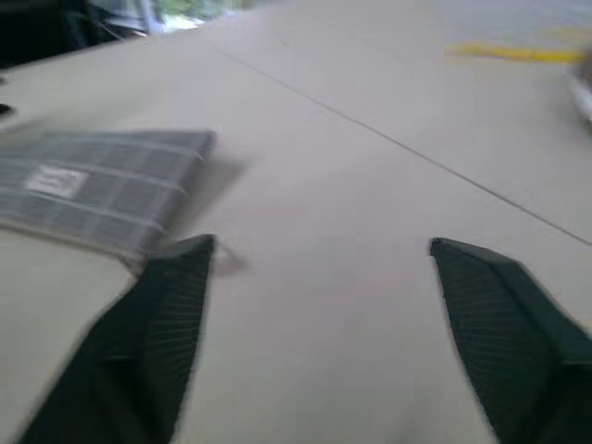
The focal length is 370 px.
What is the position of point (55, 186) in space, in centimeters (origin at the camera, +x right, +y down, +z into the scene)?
(-18.1, -2.7, 27.8)

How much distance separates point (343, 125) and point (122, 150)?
7.67 inches

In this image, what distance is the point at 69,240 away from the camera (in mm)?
247

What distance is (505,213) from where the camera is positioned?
23.9 centimetres

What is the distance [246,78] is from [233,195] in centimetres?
23.9

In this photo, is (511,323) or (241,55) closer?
(511,323)

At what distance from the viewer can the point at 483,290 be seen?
7.5cm

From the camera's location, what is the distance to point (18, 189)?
28.1 centimetres

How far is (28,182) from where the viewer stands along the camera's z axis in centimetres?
28.5

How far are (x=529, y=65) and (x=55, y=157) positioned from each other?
0.483 meters

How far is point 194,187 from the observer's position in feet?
0.927

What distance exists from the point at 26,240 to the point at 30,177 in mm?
62

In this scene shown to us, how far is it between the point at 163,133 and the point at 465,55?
0.365m

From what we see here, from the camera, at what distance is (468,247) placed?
8.8 cm

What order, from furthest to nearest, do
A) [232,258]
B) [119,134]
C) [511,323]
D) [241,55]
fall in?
[241,55] → [119,134] → [232,258] → [511,323]

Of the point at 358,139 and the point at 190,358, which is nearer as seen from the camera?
the point at 190,358

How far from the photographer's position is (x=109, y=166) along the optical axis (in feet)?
0.934

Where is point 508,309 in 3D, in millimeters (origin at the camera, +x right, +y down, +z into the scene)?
(40, 16, 67)

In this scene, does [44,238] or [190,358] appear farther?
[44,238]

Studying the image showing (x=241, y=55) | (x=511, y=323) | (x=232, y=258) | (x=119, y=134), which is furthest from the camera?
(x=241, y=55)

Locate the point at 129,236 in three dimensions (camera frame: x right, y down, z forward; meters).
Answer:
(-0.102, 0.009, 0.232)

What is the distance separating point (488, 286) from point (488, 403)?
0.076 feet

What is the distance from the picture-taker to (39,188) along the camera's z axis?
279 mm
